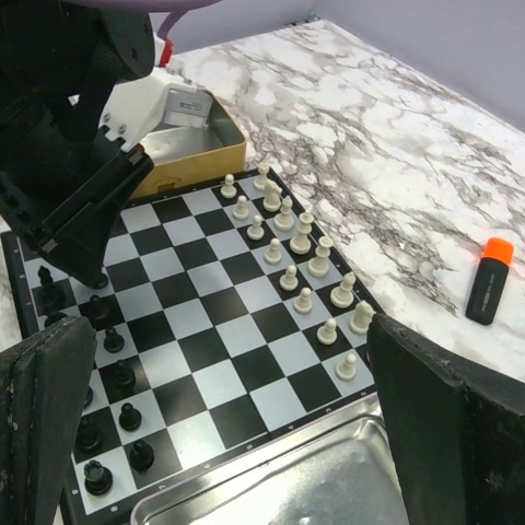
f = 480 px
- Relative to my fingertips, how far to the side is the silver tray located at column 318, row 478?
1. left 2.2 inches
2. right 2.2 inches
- 2
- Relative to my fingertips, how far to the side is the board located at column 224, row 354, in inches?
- Left 0.4 inches
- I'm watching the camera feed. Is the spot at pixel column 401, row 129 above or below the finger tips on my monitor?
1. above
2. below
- 1
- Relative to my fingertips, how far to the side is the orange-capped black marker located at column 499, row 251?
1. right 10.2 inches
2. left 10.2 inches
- 1
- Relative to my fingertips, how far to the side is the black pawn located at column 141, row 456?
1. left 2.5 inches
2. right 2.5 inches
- 1
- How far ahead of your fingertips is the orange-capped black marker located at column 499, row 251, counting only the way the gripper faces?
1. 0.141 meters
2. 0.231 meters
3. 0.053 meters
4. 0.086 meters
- 2
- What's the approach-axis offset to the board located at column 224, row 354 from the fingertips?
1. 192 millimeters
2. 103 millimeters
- 2
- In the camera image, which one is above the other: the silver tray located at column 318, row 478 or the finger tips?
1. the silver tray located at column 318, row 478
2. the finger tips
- 2
